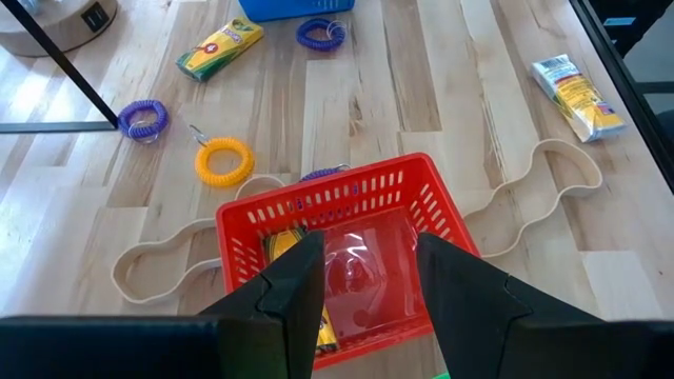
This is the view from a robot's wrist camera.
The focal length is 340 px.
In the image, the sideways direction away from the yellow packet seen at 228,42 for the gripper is right.
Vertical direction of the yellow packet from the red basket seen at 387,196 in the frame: up
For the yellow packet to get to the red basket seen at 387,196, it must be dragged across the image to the right.
